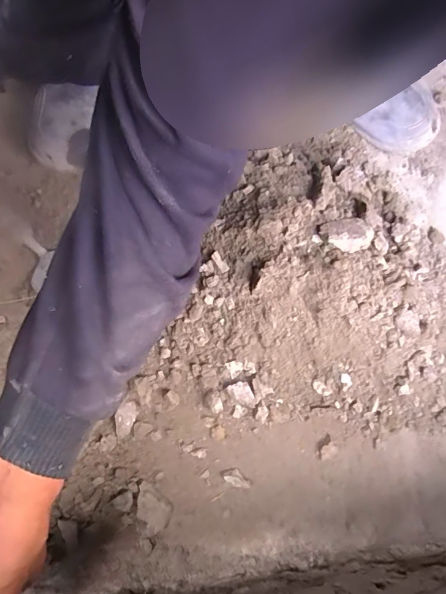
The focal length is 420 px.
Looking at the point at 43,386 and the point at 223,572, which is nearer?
the point at 43,386

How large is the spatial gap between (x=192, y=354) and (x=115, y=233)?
0.247 metres

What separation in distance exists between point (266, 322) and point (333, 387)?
0.110 m

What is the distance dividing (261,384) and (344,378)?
92 millimetres

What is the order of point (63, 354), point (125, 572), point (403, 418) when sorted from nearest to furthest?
point (63, 354) < point (125, 572) < point (403, 418)

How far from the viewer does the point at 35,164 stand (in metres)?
0.539

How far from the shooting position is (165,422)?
0.485 m

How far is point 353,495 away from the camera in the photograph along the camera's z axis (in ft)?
1.543

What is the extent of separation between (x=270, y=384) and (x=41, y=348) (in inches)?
10.18

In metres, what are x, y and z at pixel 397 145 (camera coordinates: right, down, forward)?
(0.227, -0.197, 0.549)

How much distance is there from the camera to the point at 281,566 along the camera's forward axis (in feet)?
1.476

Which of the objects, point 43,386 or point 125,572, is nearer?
point 43,386

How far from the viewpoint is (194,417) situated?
0.488m

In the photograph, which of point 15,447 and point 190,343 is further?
point 190,343

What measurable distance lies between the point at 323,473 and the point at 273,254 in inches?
10.12

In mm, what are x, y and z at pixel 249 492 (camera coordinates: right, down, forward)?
(29, 216, 468)

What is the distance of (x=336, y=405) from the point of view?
1.575 feet

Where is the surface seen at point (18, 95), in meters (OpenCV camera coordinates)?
(-0.269, -0.264, 0.557)

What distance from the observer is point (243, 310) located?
45.1 cm

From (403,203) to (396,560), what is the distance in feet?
1.366

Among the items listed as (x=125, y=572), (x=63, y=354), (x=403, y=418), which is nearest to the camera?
(x=63, y=354)

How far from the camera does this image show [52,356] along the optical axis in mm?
286

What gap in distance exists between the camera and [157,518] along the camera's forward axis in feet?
1.487
